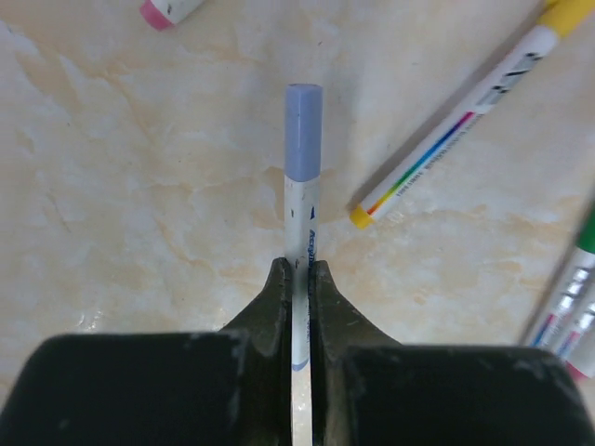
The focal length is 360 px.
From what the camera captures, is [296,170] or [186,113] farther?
[186,113]

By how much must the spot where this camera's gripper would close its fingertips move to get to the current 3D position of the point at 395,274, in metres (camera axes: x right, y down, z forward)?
(0.045, 0.006, 0.028)

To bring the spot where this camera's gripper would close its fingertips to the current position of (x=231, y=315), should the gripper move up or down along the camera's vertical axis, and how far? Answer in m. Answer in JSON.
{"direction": "down", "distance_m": 0.029}

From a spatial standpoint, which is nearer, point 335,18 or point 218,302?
point 335,18

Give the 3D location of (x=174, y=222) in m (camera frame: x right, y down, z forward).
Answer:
(-0.059, 0.000, 0.169)

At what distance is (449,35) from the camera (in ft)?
0.446

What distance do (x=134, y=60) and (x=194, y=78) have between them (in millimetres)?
24

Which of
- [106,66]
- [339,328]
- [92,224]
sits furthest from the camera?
[92,224]

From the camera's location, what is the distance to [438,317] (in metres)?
0.188

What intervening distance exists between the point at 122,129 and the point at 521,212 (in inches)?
7.05

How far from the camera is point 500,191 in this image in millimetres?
160

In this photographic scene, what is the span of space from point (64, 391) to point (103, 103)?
0.146 m

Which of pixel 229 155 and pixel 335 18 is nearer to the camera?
pixel 335 18

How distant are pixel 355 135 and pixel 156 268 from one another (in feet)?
0.375

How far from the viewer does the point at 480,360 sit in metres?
0.033

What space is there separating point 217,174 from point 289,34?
0.208 ft

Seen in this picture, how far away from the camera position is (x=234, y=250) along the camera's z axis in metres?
0.174

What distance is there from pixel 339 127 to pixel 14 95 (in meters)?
0.134

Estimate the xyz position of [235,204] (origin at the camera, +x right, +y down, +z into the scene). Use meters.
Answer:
(-0.030, -0.008, 0.164)

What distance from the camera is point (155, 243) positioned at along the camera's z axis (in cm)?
17.3

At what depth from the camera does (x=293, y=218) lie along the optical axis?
12.9cm

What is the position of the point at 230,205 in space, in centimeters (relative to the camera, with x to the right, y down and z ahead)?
(-3.3, -0.8, 16.5)

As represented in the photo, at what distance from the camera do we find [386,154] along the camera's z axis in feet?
0.506

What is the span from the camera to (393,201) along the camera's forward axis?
152mm

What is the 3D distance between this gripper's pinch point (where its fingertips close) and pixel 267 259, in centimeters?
3.2

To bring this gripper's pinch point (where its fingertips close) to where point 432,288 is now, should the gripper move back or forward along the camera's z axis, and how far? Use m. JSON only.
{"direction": "forward", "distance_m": 0.031}

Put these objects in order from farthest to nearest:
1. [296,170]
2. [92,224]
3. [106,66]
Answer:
[92,224] > [106,66] > [296,170]
